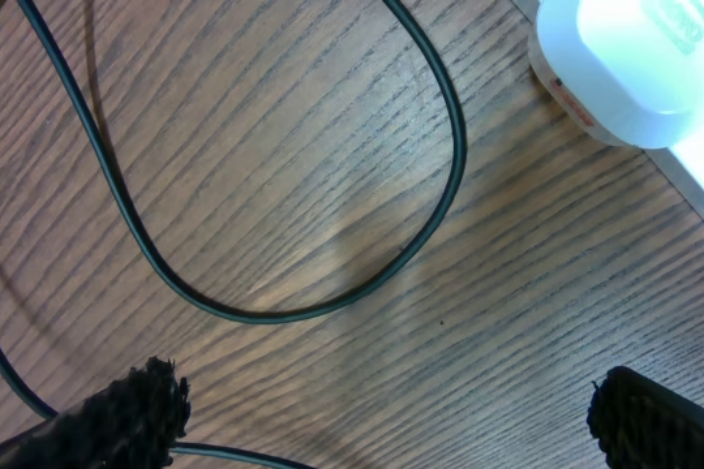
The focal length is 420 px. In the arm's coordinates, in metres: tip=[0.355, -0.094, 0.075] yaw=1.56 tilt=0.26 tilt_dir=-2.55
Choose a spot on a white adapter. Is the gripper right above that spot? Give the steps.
White adapter: at (682, 77)
Where the gripper would land: (429, 273)
Error right in the picture ≈ 0.060 m
Error up in the picture ≈ 0.069 m
Picture right, in the arm's axes = (cos(yaw), sin(yaw)) = (cos(1.56), sin(1.56)) = (0.011, 1.000)
Picture up, in the arm's axes = (-sin(yaw), cos(yaw)) = (-1.000, 0.011)
Move = error right × picture right + error up × picture up = 0.060 × (0.011, 1.000) + 0.069 × (-1.000, 0.011) = (-0.068, 0.061) m
New position = tip + move = (0.355, -0.094) + (-0.068, 0.061) = (0.287, -0.033) m
Length of the move = √((-0.068)² + 0.061²) = 0.091 m
Lined up (within 0.02 m)? 0.091 ≥ 0.02, so no
